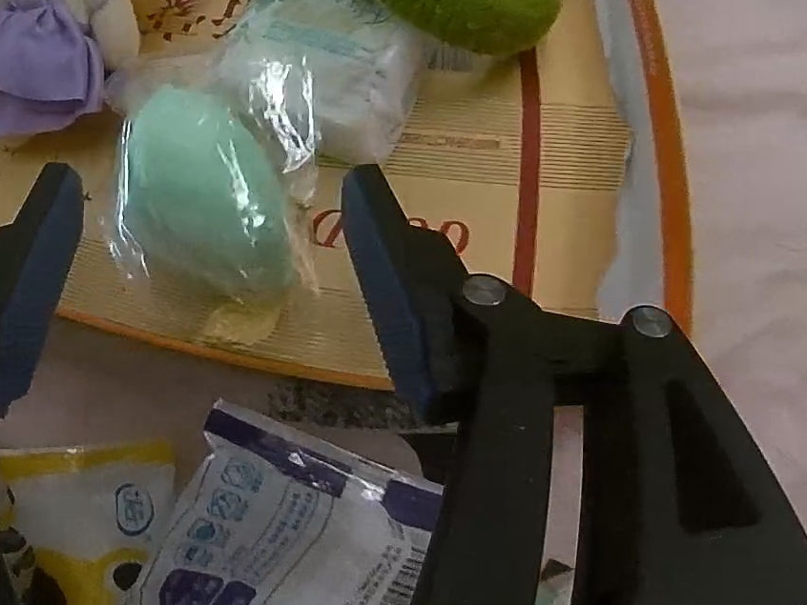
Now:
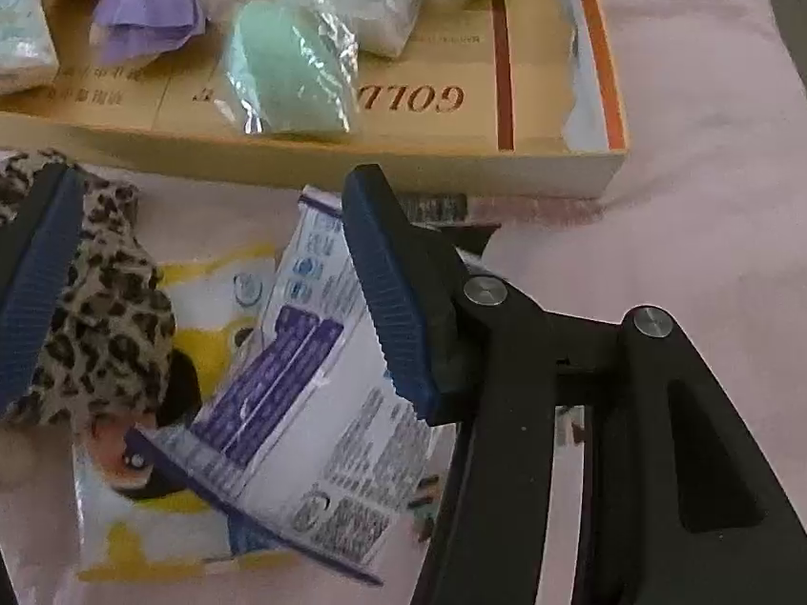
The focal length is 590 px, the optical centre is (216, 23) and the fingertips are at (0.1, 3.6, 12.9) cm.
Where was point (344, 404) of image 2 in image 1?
out of view
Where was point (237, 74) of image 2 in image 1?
[127, 212]
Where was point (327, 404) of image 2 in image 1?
out of view
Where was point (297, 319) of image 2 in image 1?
[192, 584]
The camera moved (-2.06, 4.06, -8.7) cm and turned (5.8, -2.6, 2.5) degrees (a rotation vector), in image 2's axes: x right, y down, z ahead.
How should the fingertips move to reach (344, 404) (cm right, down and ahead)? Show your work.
In image 1: out of view, so can't triangulate
Estimated depth ≈ 13.1 cm
Right of the camera ≈ 3.4 cm
Down from the camera ≈ 10.2 cm
From the fingertips = (right, down, depth) − fingertips = (3.4, 10.2, 13.1) − (0.1, 3.6, 12.9) = (3.3, 6.6, 0.2) cm
If I closed now, would that point be between the fingertips? no
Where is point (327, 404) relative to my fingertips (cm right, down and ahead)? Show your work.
In image 1: out of view, so can't triangulate
Estimated depth ≈ 13.1 cm
Right of the camera ≈ 2.9 cm
Down from the camera ≈ 10.2 cm
From the fingertips = (right, down, depth) − fingertips = (2.9, 10.2, 13.1) − (0.1, 3.6, 12.9) = (2.8, 6.6, 0.2) cm
If I closed now, would that point be between the fingertips? no
